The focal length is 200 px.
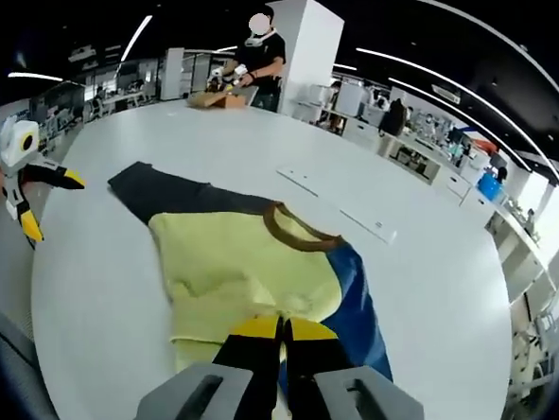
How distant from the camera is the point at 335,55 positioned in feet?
8.630

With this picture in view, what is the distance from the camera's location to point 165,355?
12.4 cm

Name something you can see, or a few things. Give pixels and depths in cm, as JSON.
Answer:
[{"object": "garment", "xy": [244, 270], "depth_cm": 21.4}]

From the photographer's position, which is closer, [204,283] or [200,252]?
[204,283]

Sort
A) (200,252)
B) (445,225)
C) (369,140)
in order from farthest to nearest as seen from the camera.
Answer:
(369,140) → (445,225) → (200,252)

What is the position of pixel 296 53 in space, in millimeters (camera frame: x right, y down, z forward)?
(231, -2207, 2164)

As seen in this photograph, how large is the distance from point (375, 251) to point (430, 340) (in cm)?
17.7

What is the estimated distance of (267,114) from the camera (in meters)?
1.040

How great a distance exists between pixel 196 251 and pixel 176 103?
1.450 m

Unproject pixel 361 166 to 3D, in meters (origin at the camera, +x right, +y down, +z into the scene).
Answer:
(0.272, -0.145, 0.614)

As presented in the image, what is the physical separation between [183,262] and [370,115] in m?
2.380

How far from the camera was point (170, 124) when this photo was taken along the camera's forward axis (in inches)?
27.99

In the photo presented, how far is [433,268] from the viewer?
0.945 ft

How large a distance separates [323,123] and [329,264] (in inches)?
113.02

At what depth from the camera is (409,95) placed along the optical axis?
158.78 inches

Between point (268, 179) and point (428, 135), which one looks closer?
point (268, 179)

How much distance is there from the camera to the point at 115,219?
242 millimetres

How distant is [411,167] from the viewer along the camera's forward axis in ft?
12.238
